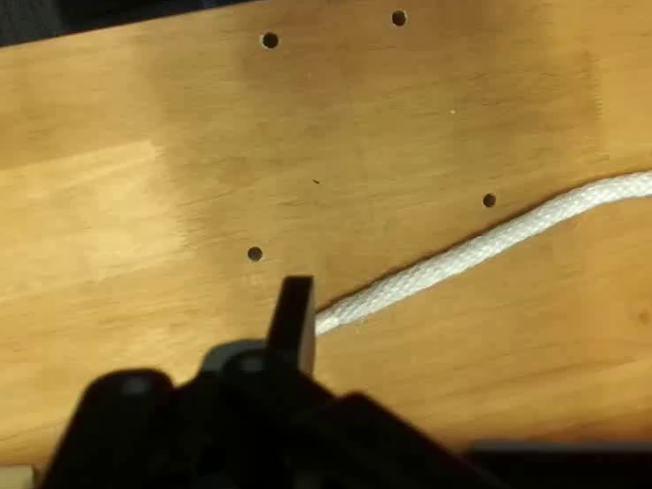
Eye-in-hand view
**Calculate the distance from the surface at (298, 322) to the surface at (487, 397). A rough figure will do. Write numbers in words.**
Thirty-six centimetres.

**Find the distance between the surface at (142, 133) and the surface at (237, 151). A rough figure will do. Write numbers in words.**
Six centimetres.

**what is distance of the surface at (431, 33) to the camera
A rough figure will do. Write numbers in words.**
Forty-one centimetres.

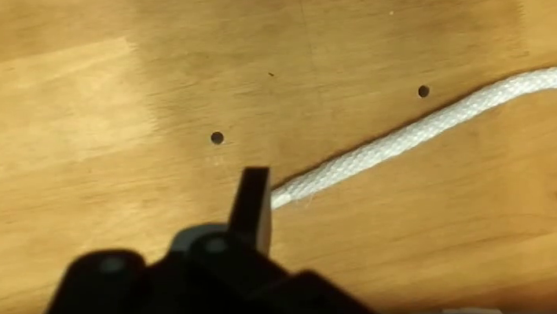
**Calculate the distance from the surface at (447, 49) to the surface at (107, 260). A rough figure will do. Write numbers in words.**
Thirty-seven centimetres.

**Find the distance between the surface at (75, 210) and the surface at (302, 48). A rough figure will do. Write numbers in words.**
Twenty centimetres.

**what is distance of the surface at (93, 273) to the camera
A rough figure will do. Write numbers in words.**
Eleven centimetres.

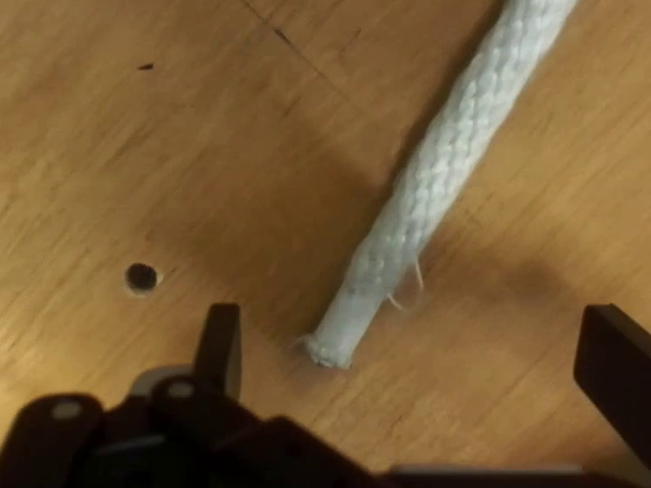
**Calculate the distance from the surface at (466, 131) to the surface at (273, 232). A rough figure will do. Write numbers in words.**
Six centimetres.

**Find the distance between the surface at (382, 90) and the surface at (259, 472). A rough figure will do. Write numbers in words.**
Thirteen centimetres.

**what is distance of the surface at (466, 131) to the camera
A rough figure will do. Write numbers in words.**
Eighteen centimetres.

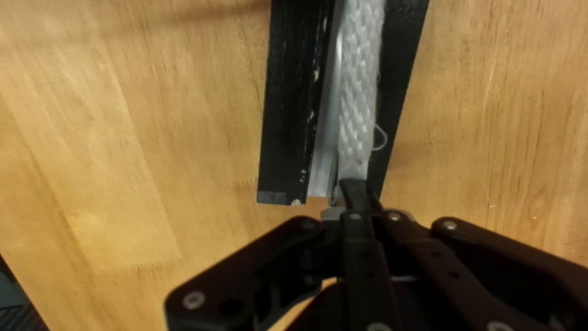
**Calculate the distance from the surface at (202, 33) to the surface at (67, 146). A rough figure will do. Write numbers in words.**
Twelve centimetres.

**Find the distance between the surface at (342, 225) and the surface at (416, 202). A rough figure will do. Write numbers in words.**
Fifteen centimetres.

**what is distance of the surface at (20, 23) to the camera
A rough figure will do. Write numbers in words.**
Twenty centimetres.

